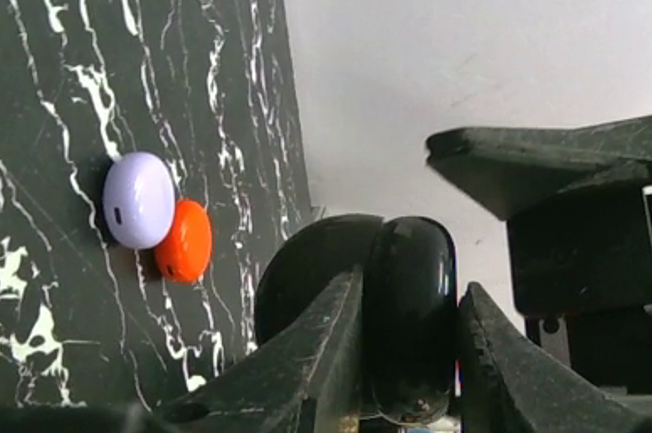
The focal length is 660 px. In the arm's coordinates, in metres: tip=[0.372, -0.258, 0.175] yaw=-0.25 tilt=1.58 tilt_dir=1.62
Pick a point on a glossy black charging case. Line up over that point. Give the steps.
Glossy black charging case: at (410, 302)
Spot straight below the gripper: left of the image
Error right in the image ≈ -0.006 m (measured parallel to the ground, though from here the point appears right of the landing spot)
Error up in the image ≈ -0.012 m
Image right, in the arm's axes = (cos(yaw), sin(yaw)) = (cos(-0.25), sin(-0.25)) = (0.969, -0.247)
Image up, in the arm's axes = (-sin(yaw), cos(yaw)) = (0.247, 0.969)
Move = error right × image right + error up × image up = -0.006 × (0.969, -0.247) + (-0.012) × (0.247, 0.969) = (-0.009, -0.010) m
Target = tip + move = (0.372, -0.258) + (-0.009, -0.010) = (0.363, -0.268) m
Distance to move = √((-0.009)² + (-0.010)²) = 0.013 m
Lined up before the move (within 0.02 m)? 0.013 < 0.02, so yes
